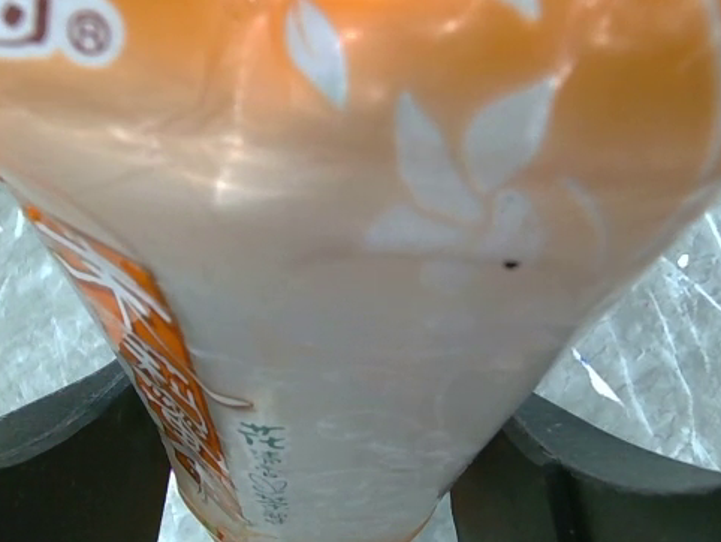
Question: Please determine whether the point at [561, 375] is closer to the camera than the point at [275, 195].
Answer: No

Question: Work out how far the point at [699, 355] is from the camera's viewpoint. Reply in plain English.
Answer: Depth: 311 mm.

Question: Please report the distance between the lens and the point at [551, 416]. Reply in plain English.
Answer: Maybe 92 mm.

Question: What is the depth value of the point at [338, 488]? Reply in plain English.
Answer: I'd estimate 99 mm.

Question: the depth at the point at [50, 361]? Reply in plain English.
Answer: Depth: 285 mm.

Question: What distance is the point at [694, 396] from the camera at? Reply in plain English.
Answer: 305 mm.

